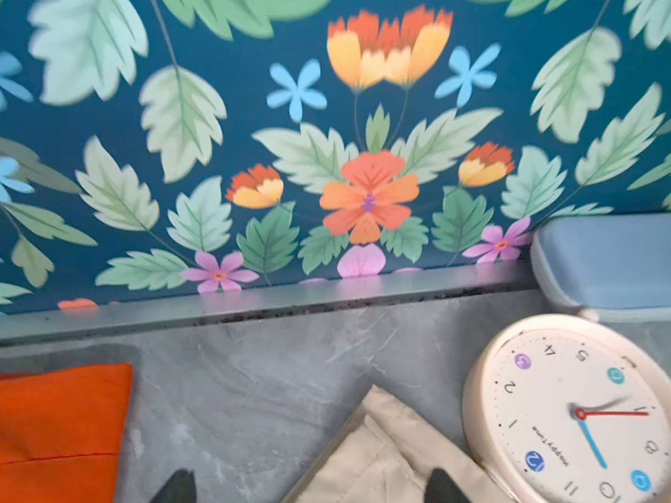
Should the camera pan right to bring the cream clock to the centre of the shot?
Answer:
yes
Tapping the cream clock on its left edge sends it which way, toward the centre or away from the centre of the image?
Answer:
away from the centre
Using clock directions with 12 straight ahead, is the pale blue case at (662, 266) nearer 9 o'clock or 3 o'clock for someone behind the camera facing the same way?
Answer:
3 o'clock
